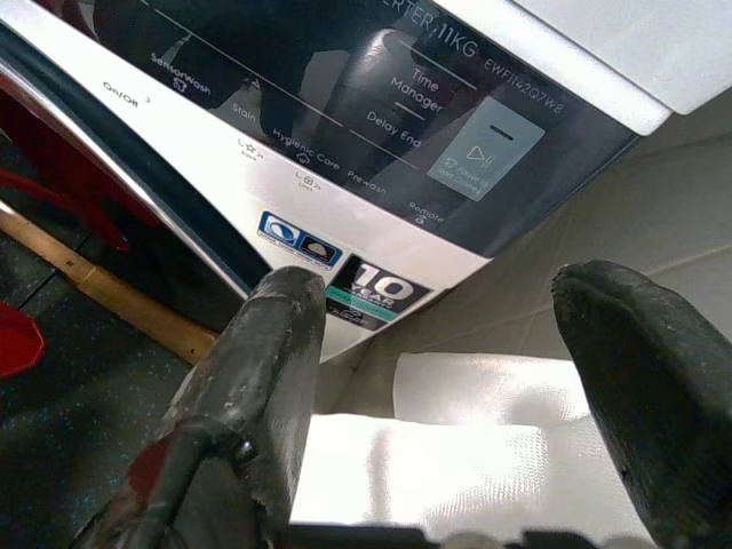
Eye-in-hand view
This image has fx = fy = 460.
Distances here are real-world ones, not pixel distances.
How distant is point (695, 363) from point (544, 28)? 9.5 centimeters.
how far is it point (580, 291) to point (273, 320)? 5.9 centimeters.
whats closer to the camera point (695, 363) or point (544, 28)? Point (695, 363).
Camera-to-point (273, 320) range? 6.8 centimeters.
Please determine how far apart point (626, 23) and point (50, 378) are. 75.1 centimeters.
